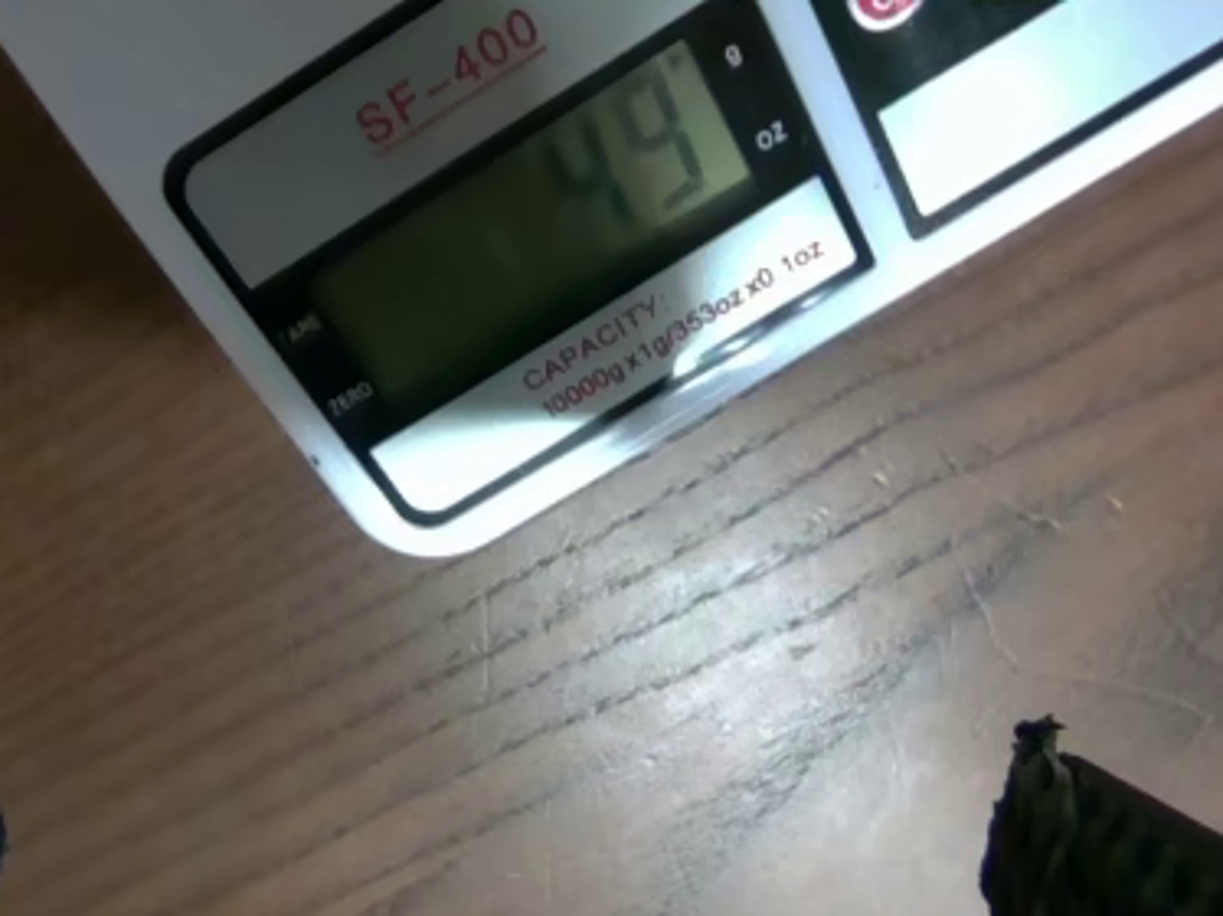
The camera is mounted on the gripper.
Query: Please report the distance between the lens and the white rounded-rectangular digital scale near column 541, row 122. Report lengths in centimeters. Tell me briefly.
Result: It's roughly 12.2 cm from the lens.
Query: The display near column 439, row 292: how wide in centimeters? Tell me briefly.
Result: Somewhere near 1.9 cm.
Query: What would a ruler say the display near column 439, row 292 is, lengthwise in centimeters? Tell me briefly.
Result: Somewhere around 5.2 cm.
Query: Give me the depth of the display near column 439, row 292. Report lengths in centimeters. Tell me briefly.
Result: Around 12.9 cm.
